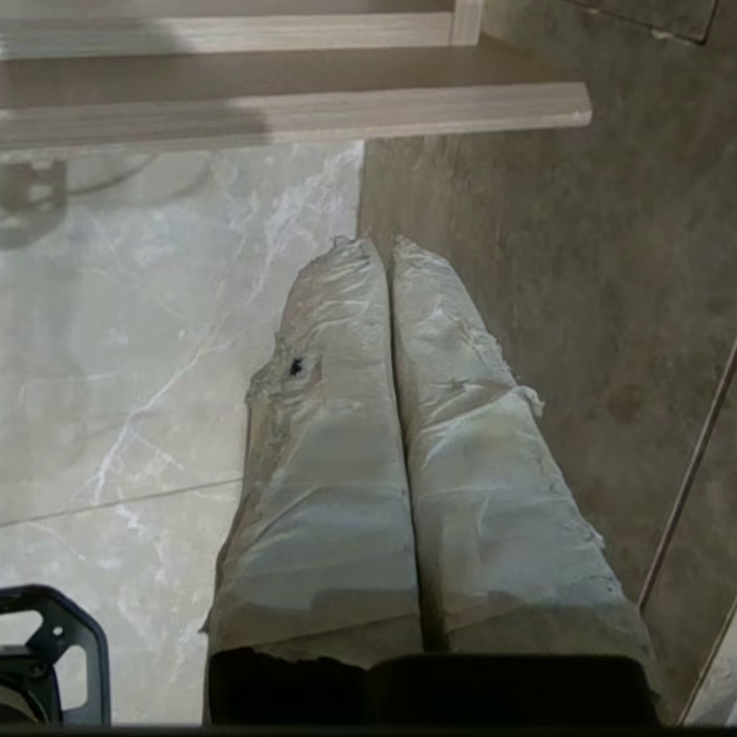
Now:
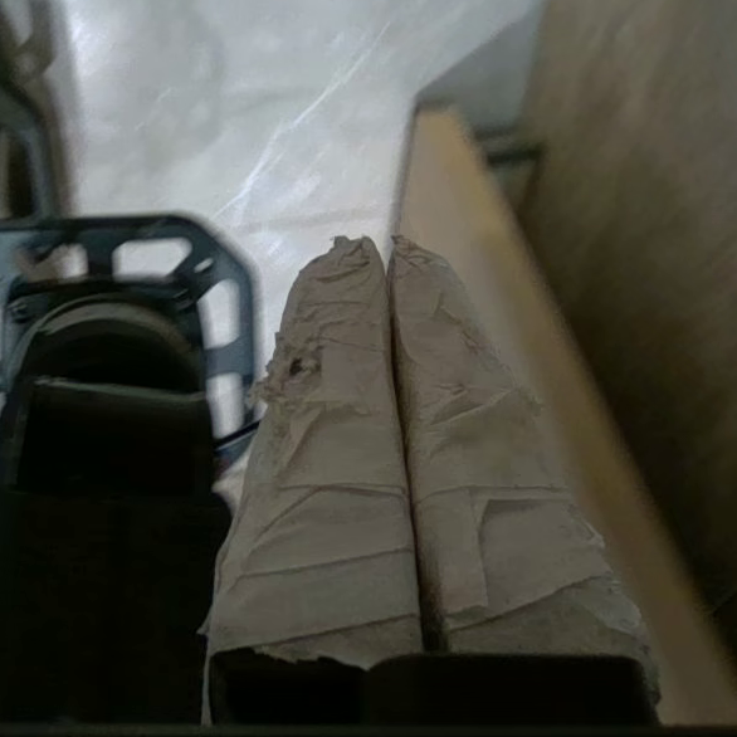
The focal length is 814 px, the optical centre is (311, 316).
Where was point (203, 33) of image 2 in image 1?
[62, 333]
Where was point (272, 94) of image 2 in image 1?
[125, 382]
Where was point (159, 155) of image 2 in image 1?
[21, 439]
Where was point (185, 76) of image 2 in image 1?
[46, 369]
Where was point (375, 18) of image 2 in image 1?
[211, 316]
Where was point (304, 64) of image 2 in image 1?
[153, 356]
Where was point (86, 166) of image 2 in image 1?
out of view
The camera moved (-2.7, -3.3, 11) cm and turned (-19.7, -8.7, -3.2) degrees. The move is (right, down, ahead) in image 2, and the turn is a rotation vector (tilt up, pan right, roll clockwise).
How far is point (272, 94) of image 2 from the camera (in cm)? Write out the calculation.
Same point in image 1: (125, 382)
Lens distortion: small
With the camera's turn undone = (125, 382) rotated by (19.7, 8.7, 3.2) degrees = (253, 91)
Shift in x = 253 - 272 = -19 px
Pixels from centre = 253 - 311 = -58 px
Depth = (focal length × move right - pixels from centre × move ahead) / shift = (814 × (-2.7) - (-58) × 11) / (-19) = (-2197.8 - (-638)) / (-19) = -1559.8 / (-19) = 82.1 cm
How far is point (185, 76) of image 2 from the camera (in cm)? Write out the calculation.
Same point in image 1: (46, 369)
Lens distortion: small
With the camera's turn undone = (46, 369) rotated by (19.7, 8.7, 3.2) degrees = (176, 74)
Shift in x = 176 - 185 = -9 px, too small to triangulate
Depth by eye ≈ 79.3 cm
